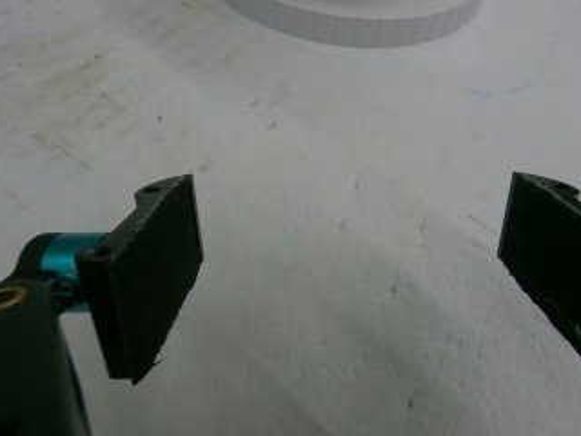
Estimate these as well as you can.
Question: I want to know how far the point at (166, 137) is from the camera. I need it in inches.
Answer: 6.0

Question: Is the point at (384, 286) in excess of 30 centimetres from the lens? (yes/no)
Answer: no

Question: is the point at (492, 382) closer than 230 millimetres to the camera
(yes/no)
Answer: yes

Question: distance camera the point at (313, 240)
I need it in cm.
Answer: 13.1

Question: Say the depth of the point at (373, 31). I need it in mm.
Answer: 184

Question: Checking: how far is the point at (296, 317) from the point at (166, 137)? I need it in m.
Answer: 0.086

